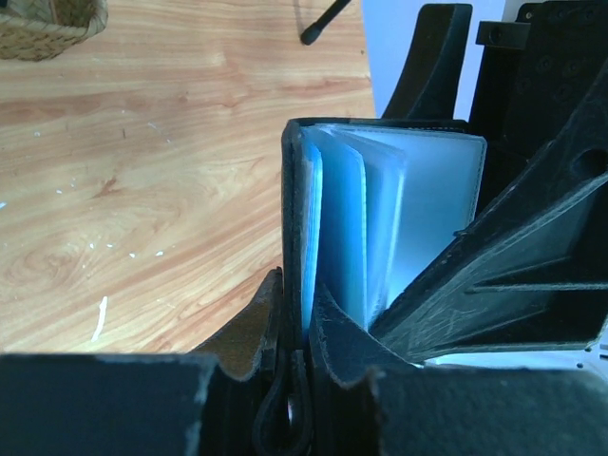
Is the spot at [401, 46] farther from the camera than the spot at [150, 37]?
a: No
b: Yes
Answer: b
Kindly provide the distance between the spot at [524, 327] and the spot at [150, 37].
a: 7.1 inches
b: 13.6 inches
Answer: b
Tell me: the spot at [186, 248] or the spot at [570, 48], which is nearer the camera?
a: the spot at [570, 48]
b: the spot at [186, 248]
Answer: a
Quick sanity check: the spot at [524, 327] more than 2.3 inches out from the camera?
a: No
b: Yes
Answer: b
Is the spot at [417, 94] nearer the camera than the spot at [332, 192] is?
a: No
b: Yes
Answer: a
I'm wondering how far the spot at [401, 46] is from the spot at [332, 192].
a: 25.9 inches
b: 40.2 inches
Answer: a
